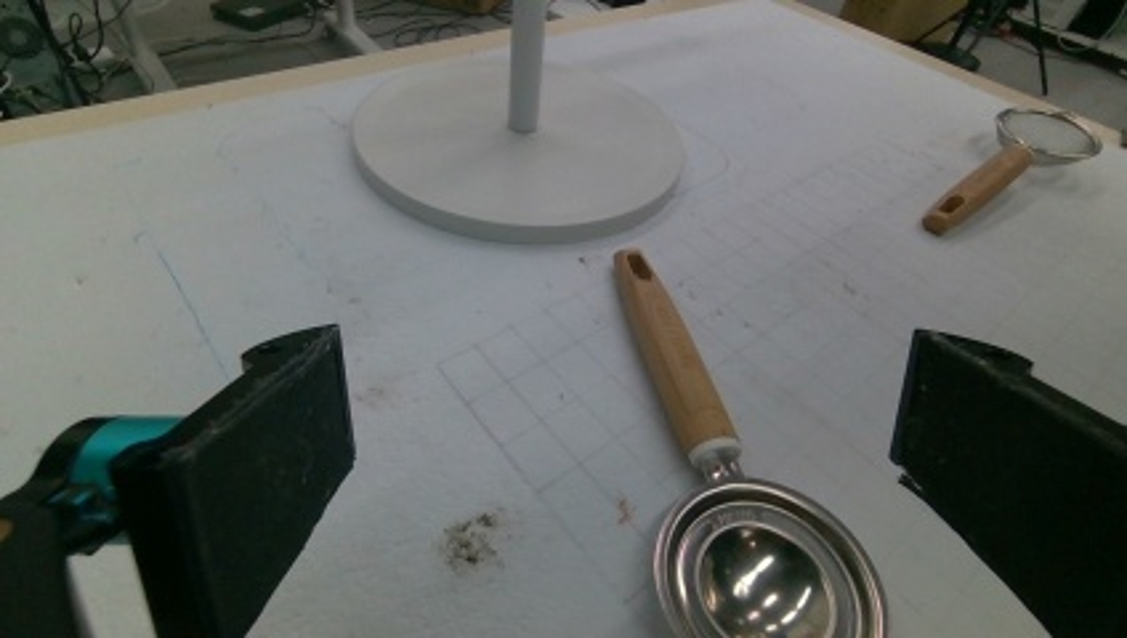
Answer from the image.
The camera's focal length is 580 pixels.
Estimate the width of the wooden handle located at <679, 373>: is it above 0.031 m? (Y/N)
N

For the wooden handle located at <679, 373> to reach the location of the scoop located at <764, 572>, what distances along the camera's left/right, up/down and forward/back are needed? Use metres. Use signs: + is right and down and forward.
(+0.020, +0.062, -0.044)

